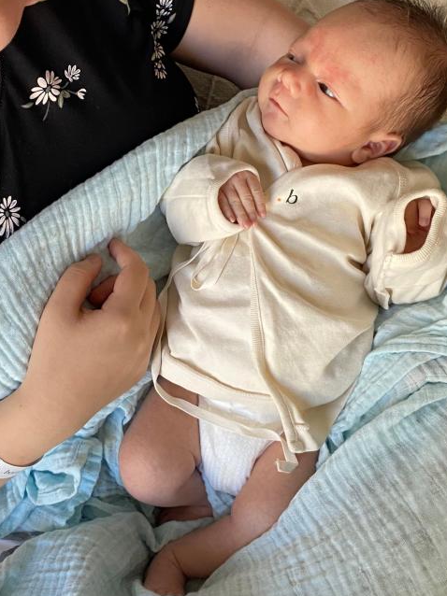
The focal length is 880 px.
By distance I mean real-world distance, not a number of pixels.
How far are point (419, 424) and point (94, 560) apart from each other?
366mm

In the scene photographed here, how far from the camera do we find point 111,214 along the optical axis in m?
0.96

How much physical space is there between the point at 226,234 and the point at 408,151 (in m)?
0.29

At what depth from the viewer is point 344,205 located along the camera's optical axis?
1.01 metres

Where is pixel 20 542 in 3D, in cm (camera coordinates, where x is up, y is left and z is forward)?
(-28, 23, 103)

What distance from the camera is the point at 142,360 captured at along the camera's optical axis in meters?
0.93

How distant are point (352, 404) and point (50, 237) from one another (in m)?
0.38

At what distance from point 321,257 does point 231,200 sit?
122mm

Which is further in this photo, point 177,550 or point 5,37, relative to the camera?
point 177,550

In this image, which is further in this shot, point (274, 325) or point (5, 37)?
point (274, 325)

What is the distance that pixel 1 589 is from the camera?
930 mm

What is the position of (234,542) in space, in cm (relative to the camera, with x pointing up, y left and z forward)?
(-27, -1, 101)

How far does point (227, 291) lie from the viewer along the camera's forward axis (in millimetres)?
994

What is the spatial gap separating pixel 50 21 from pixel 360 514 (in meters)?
0.61

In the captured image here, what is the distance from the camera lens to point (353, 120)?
1.03 meters

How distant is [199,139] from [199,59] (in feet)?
0.70

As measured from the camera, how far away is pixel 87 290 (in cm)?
93

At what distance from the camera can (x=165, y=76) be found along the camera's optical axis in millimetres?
1054

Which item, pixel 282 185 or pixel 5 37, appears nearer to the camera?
pixel 5 37

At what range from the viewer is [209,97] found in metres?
1.30

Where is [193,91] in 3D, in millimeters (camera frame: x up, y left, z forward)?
(278, 40, 1160)
